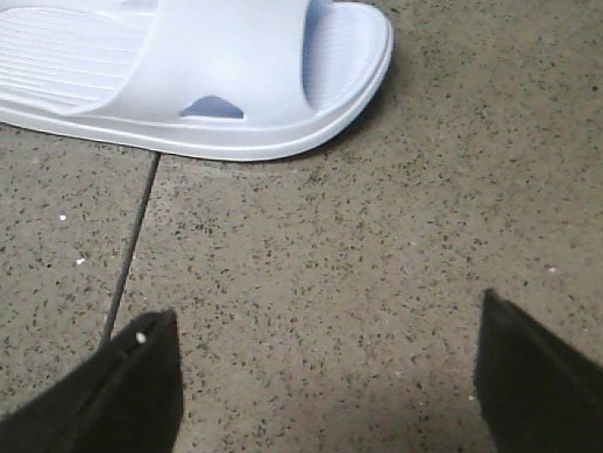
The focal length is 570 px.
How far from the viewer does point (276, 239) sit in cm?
28.1

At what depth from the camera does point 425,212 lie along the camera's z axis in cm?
28.5

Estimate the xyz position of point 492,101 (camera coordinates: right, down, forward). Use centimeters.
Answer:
(10.7, -7.0, 31.6)

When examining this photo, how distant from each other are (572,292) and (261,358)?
0.144 metres

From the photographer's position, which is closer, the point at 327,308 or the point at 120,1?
the point at 327,308

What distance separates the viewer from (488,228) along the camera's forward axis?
27.9 centimetres

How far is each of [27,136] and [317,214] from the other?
164 millimetres

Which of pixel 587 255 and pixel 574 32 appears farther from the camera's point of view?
pixel 574 32

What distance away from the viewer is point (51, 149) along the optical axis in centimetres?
31.0

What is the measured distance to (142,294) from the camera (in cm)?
27.0

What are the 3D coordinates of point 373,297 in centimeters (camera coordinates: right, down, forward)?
(3.3, 3.3, 26.5)

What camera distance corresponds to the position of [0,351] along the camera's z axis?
26.0 cm

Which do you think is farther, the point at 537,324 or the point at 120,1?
the point at 120,1

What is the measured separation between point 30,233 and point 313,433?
0.166 meters

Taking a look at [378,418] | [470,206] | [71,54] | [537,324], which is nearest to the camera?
[537,324]

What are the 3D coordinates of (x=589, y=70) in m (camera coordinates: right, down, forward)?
(0.166, -0.090, 0.325)

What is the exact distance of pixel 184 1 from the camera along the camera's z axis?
0.278 m

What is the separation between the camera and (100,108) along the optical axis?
0.283 metres

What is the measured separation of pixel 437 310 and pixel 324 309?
0.051 m

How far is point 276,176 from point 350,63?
72 mm

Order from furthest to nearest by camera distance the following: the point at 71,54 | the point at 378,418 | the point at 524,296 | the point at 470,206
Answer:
the point at 71,54 > the point at 470,206 > the point at 524,296 > the point at 378,418

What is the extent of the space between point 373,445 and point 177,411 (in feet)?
0.463

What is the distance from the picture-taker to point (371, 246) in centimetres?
27.7
